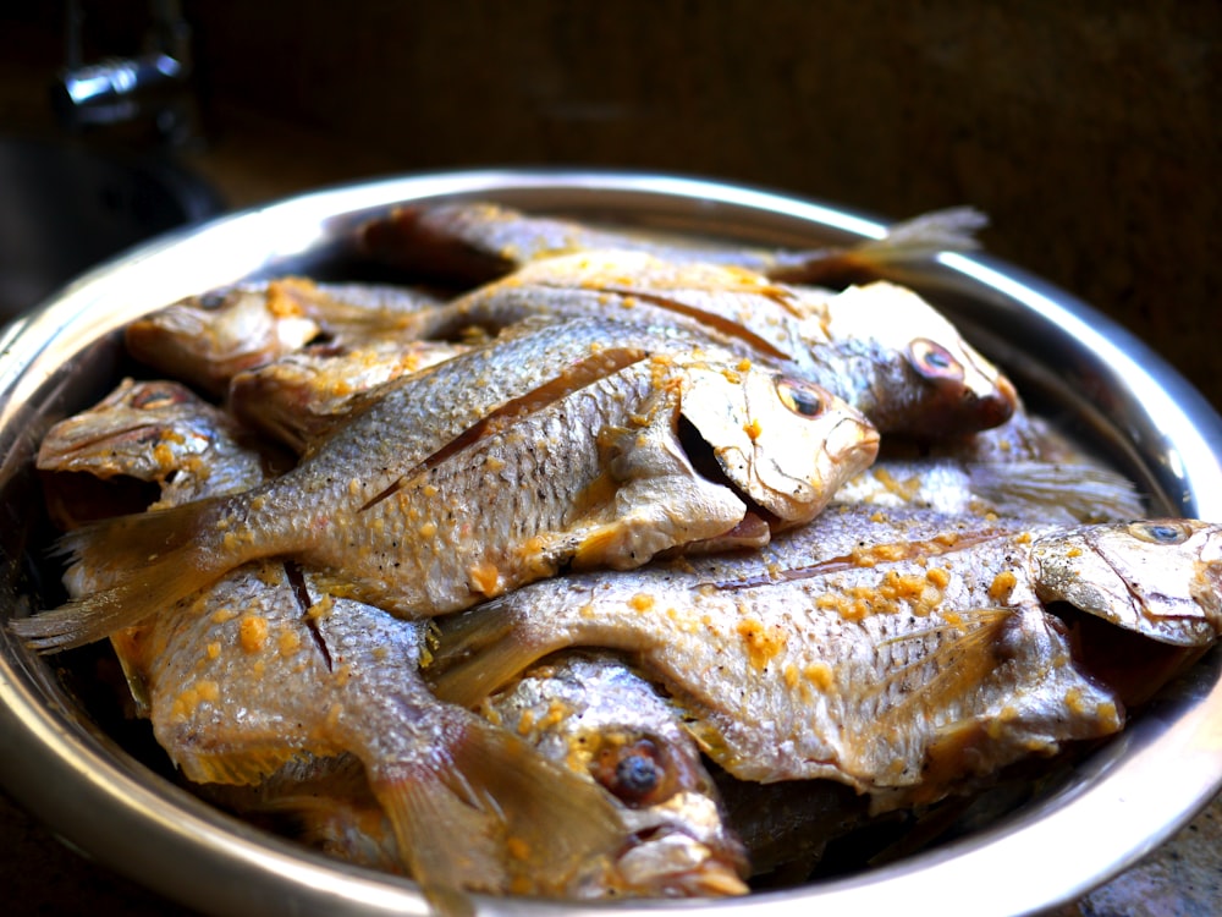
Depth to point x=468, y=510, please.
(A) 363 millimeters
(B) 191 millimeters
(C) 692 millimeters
(A)

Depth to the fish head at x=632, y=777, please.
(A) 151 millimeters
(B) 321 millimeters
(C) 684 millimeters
(B)

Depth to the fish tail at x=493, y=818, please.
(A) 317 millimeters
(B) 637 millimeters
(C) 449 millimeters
(A)

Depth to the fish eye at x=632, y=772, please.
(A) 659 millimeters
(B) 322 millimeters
(B)

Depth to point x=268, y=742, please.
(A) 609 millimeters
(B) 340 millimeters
(B)

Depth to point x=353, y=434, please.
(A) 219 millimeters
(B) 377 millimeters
(B)

